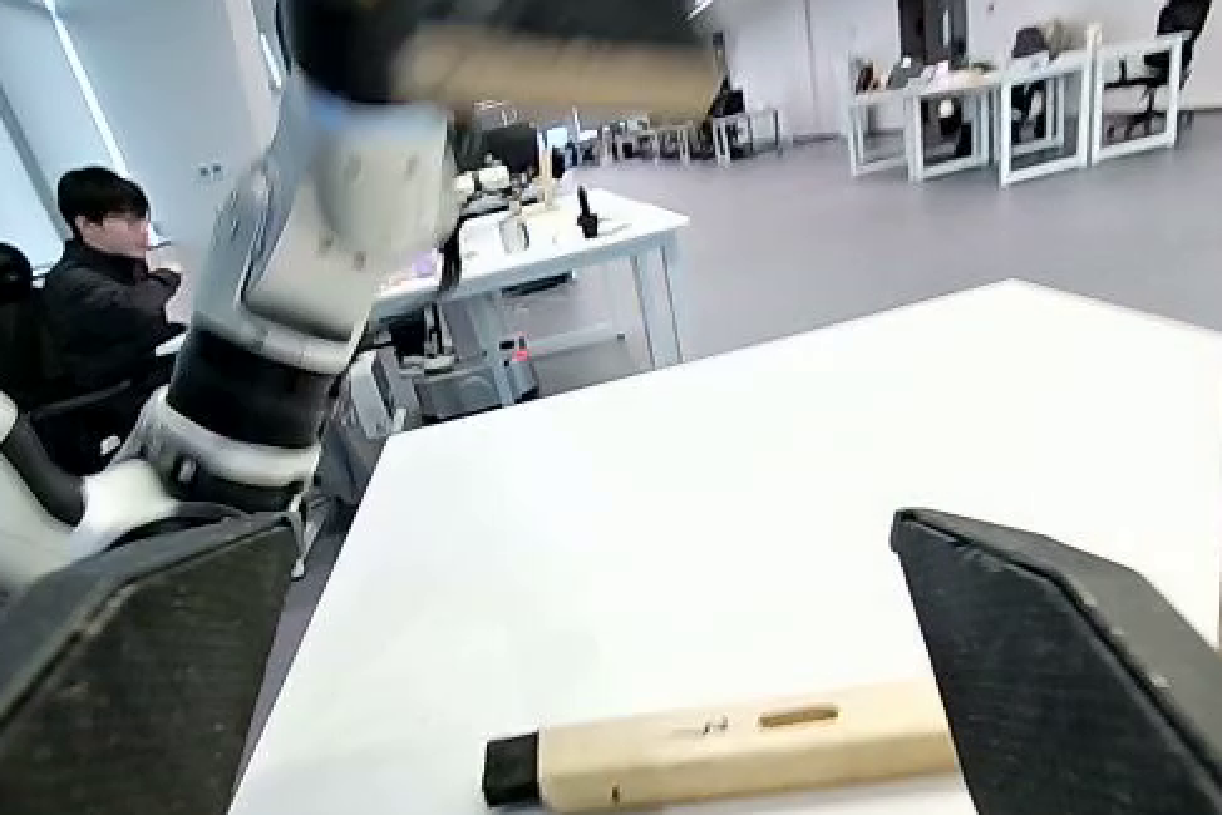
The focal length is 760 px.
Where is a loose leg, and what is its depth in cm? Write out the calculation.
Location: (731, 746)
Edges: (710, 708), (721, 797)
Size in pixels = √((721 - 710)² + (797 - 708)²) = 90 px
Real size ≈ 3.4 cm
Distance from the camera = focal length · real size / size in pixels = 760 · 3.4 / 90 = 28.7 cm
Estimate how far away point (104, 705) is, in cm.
6.2
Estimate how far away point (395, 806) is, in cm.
33.9
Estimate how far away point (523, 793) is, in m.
0.309
